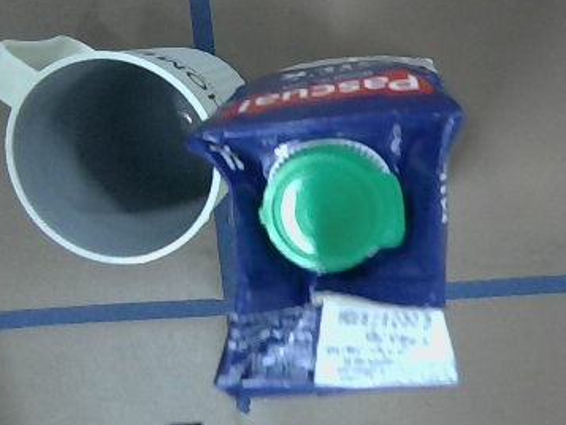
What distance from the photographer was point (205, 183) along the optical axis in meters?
0.380

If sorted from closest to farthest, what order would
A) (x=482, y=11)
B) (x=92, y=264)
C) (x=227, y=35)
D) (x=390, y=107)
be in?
(x=390, y=107), (x=482, y=11), (x=227, y=35), (x=92, y=264)

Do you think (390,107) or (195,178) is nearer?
(390,107)

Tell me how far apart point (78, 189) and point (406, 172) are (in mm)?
192

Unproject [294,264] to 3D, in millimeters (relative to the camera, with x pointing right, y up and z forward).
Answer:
(3, -13, 188)

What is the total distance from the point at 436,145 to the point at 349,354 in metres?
0.056

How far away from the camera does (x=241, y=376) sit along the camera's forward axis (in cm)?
19.2

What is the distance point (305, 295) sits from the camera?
0.625 feet

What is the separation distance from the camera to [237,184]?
18.5 cm

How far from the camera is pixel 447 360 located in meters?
0.178

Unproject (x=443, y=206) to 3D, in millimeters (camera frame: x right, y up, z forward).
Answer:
(39, 1, 177)

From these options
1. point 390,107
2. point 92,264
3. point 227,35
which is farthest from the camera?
point 92,264

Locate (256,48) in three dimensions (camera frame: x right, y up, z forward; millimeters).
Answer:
(-13, 81, 363)

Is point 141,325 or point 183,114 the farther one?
point 141,325

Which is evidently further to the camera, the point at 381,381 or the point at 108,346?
the point at 108,346

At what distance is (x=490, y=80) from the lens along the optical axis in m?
0.350

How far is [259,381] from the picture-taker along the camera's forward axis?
192 mm

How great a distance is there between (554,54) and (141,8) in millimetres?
202

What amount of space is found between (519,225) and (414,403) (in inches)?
4.51

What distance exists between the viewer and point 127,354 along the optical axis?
0.420m

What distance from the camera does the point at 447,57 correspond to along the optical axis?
1.149ft

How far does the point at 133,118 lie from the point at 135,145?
0.045ft

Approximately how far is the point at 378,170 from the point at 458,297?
0.230 m
